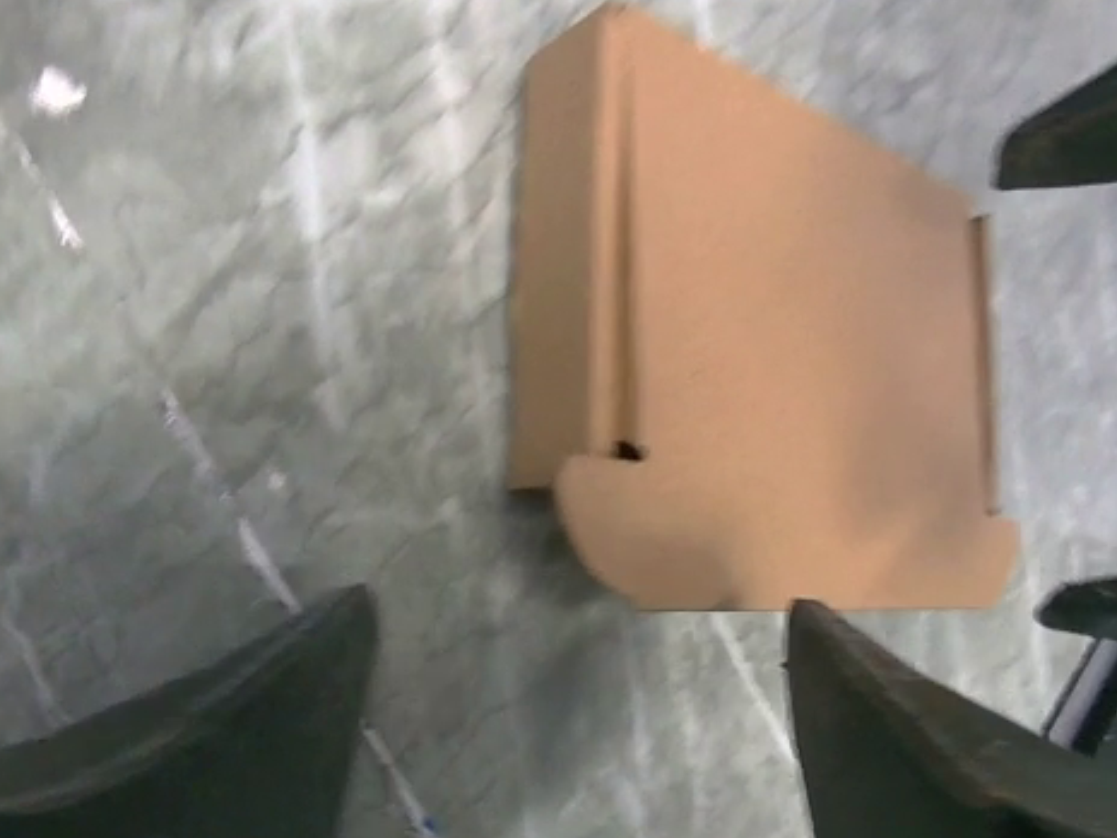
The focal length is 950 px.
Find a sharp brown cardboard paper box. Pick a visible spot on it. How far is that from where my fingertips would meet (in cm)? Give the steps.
Where the fingertips would meet: at (575, 616), depth ≈ 14.9 cm
Sharp brown cardboard paper box: at (752, 352), depth ≈ 17.6 cm
Forward = object depth − fingertip depth = 17.6 − 14.9 = 2.7 cm
Right of the fingertips ≈ 3.2 cm
Down from the fingertips ≈ -4.6 cm
Total distance = √(forward² + right² + down²) = √(2.7² + 3.2² + (-4.6)²) = 6.2 cm
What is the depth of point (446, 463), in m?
0.167
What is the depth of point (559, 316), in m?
0.165
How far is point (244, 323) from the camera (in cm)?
14.5
